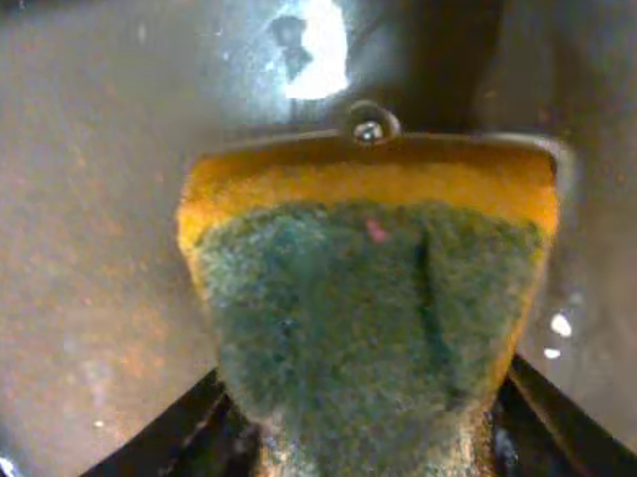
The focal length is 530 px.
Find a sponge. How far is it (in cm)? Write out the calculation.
Pixel: (365, 250)
Edges: (208, 307), (526, 307)
Apparent size = 526 - 208 = 318 px
Physical size ≈ 4.1 cm
Distance from the camera = focal length * physical size / apparent size = 530 * 4.1 / 318 = 6.8 cm
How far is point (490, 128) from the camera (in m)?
0.086
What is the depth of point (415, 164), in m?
0.068
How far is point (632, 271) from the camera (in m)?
0.094
